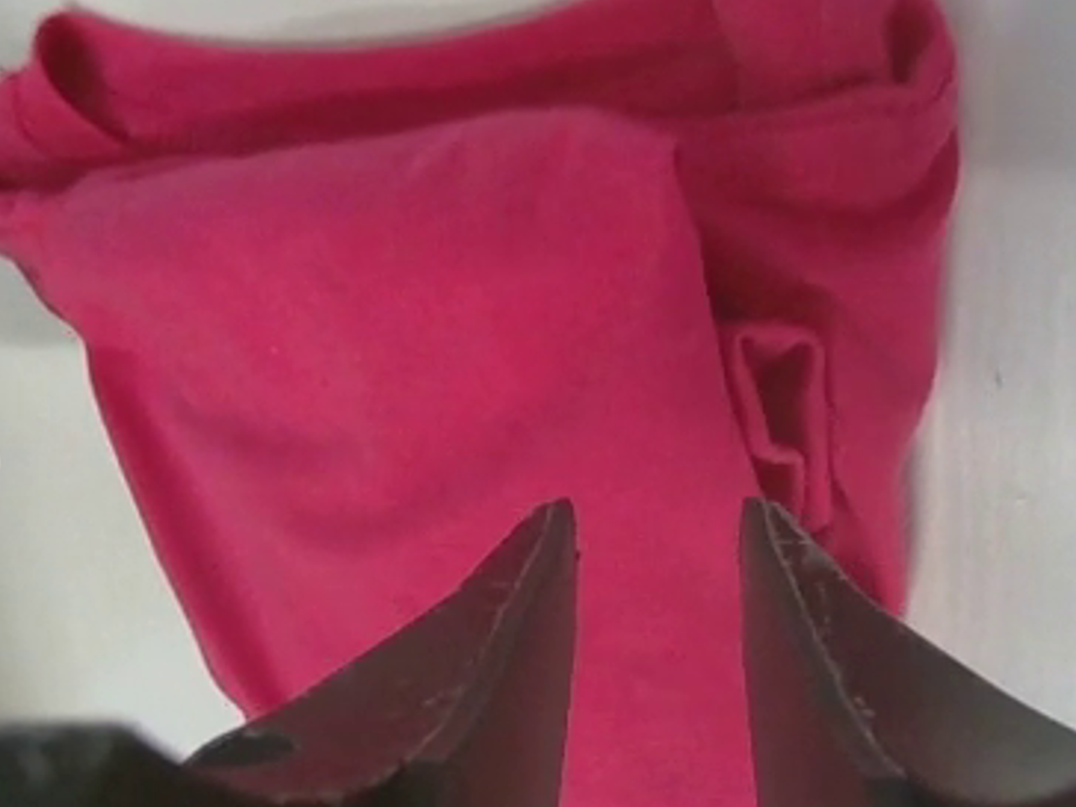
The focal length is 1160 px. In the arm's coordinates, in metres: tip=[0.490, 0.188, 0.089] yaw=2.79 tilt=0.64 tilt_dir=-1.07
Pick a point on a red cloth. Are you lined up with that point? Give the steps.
Red cloth: pixel (607, 252)
Where the gripper would land, going straight down: (759, 426)
Offset right in the image ≈ -0.023 m
Offset up in the image ≈ 0.026 m
Image right, in the arm's axes = (cos(yaw), sin(yaw)) = (cos(2.79), sin(2.79)) = (-0.939, 0.344)
Image up, in the arm's axes = (-sin(yaw), cos(yaw)) = (-0.344, -0.939)
Move = offset right * image right + offset up * image up = -0.023 * (-0.939, 0.344) + 0.026 * (-0.344, -0.939) = (0.013, -0.032) m
Target = tip + move = (0.490, 0.188) + (0.013, -0.032) = (0.503, 0.156) m
Length of the move = sqrt(0.013^2 + (-0.032)^2) = 0.035 m
Lined up (within 0.02 m)? 0.035 >= 0.02, so no
